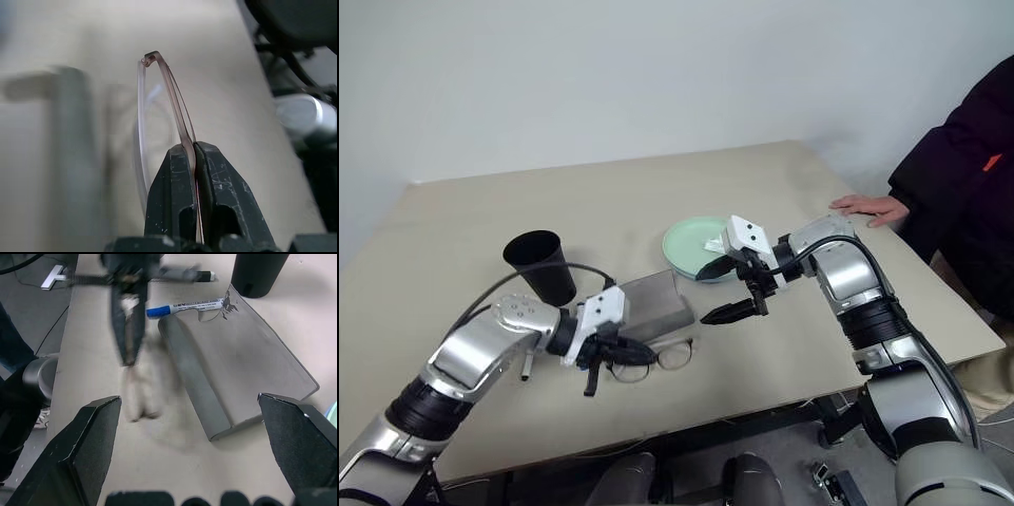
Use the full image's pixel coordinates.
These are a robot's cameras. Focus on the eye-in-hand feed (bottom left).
The estimated distance from the spot at pixel x=166, y=399 to the blue-capped marker at pixel x=184, y=305 is 14.1 centimeters.
The blue-capped marker at pixel x=184, y=305 lies at roughly 28.8 centimeters from the camera.
As for the spot at pixel x=162, y=379 and the spot at pixel x=137, y=287, the farther away is the spot at pixel x=162, y=379.
Relative to the camera, the spot at pixel x=166, y=399 sits at a depth of 21.9 centimeters.
